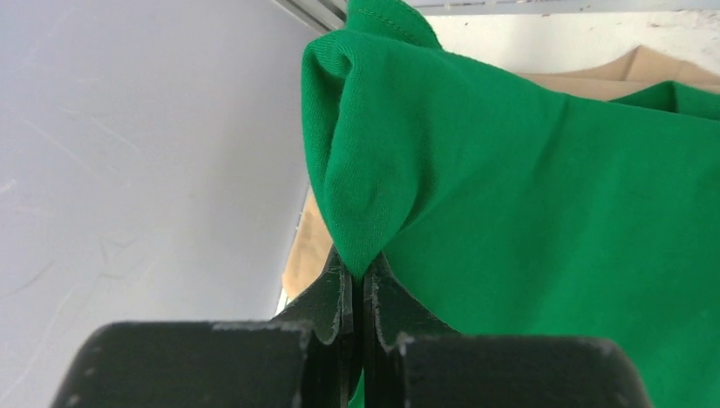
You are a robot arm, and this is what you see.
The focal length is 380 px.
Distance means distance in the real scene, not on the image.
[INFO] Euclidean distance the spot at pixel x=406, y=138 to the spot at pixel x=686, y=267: 6.7 inches
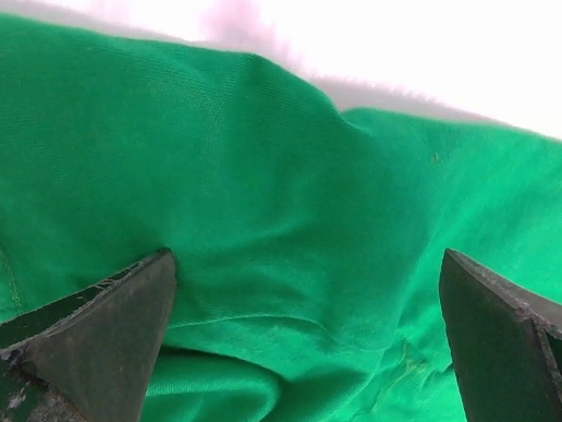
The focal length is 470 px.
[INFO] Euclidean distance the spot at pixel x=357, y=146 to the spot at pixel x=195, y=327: 3.2 inches
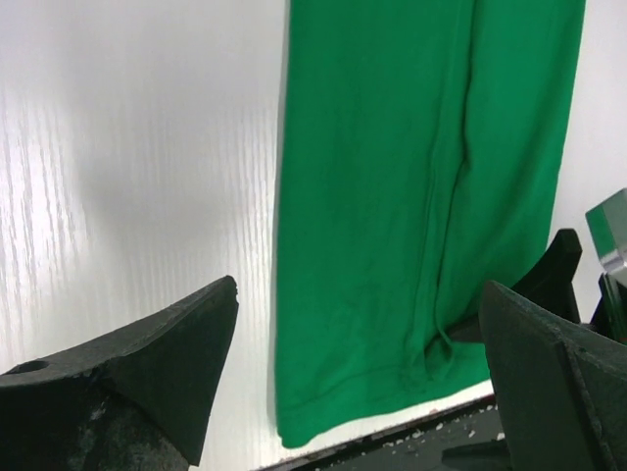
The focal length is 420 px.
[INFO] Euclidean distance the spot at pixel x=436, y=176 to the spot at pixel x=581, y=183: 6.8 inches
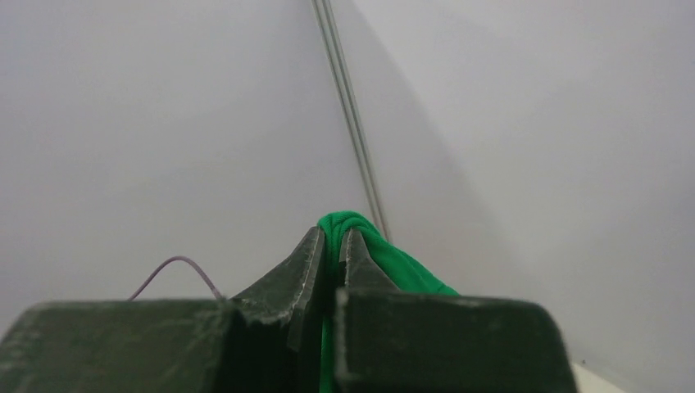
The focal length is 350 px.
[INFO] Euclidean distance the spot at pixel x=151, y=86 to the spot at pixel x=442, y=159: 24.8 inches
